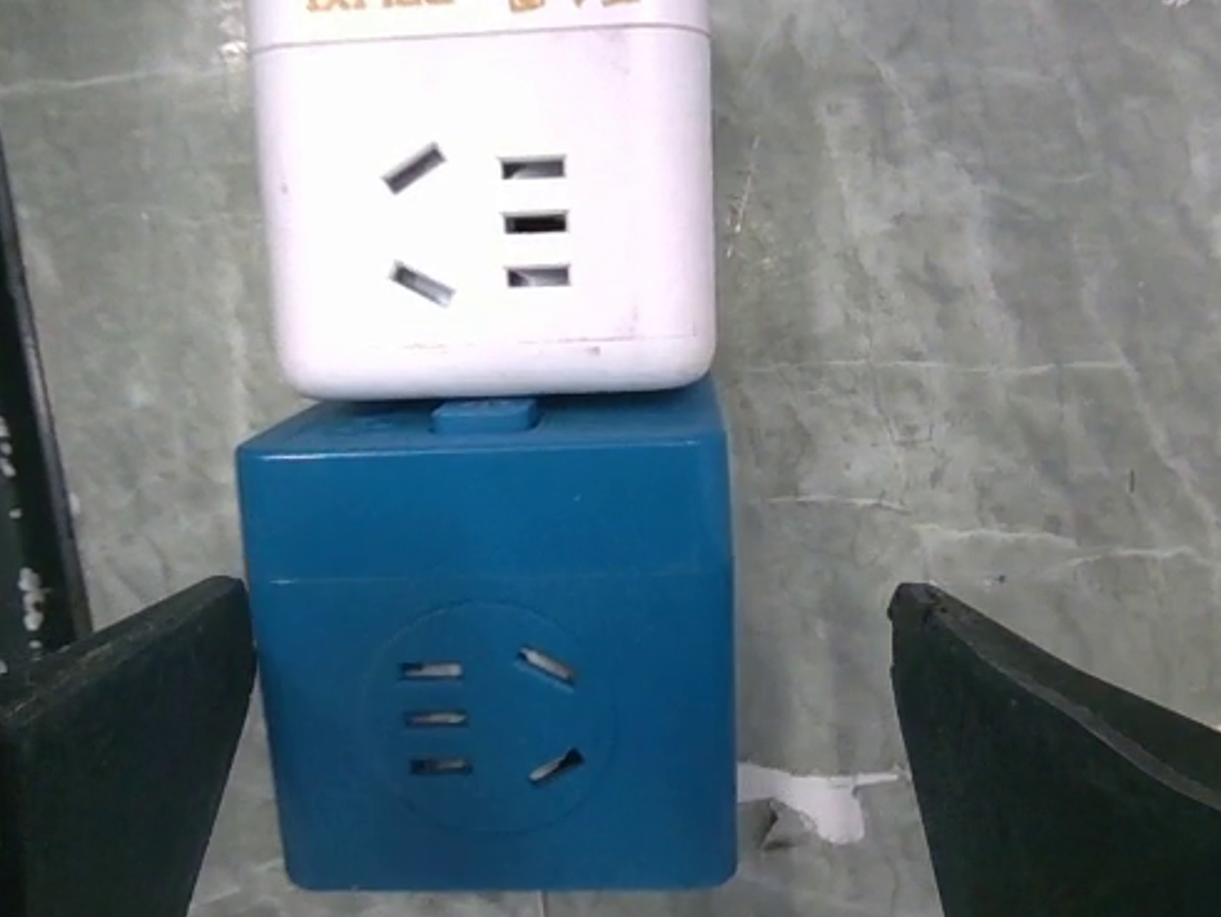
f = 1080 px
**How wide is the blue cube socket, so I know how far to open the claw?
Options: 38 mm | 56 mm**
56 mm

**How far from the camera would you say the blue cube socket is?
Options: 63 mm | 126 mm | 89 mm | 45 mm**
126 mm

